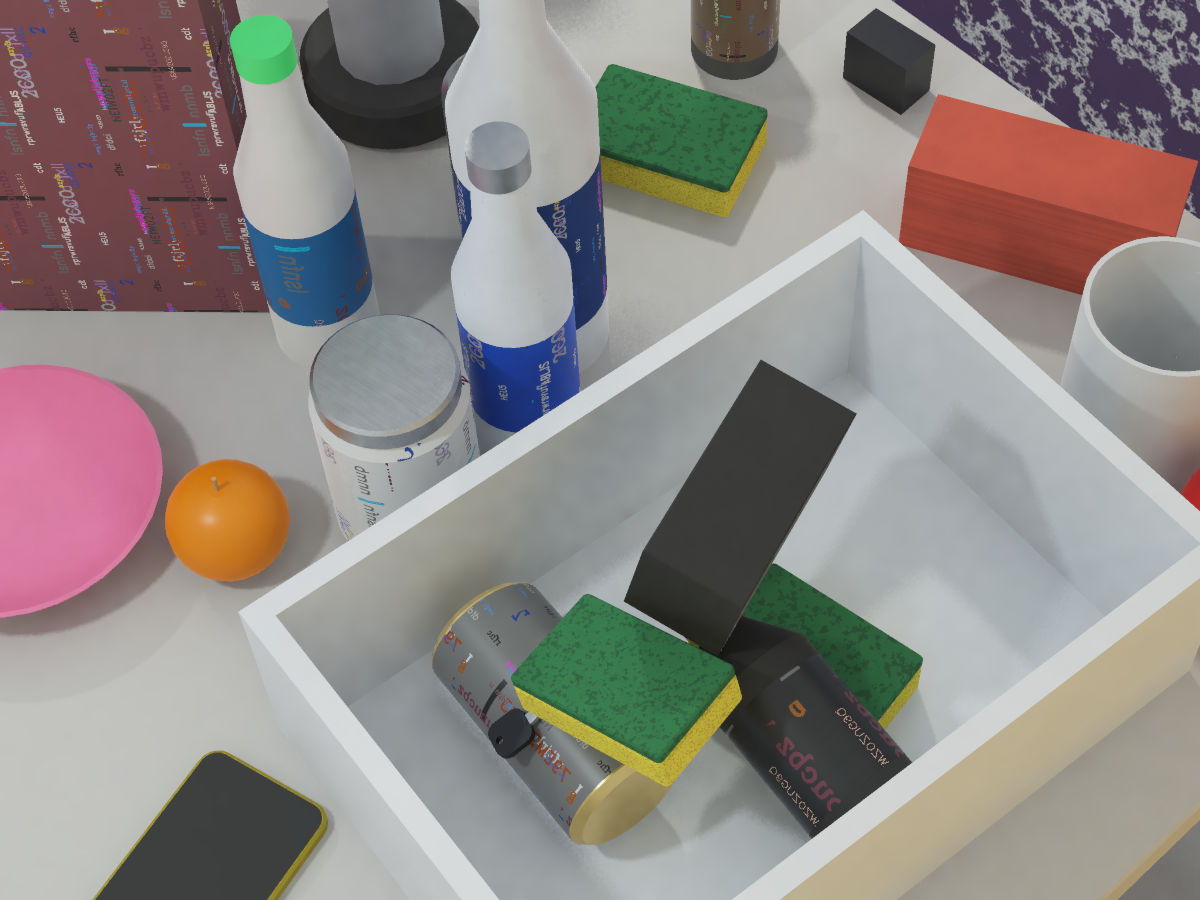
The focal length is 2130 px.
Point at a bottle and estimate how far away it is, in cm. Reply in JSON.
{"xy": [511, 293], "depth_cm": 103.4}
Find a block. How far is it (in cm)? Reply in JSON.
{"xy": [888, 61], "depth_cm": 126.8}
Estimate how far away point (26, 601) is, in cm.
110.8
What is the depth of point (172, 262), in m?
1.190
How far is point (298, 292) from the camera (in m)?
1.144
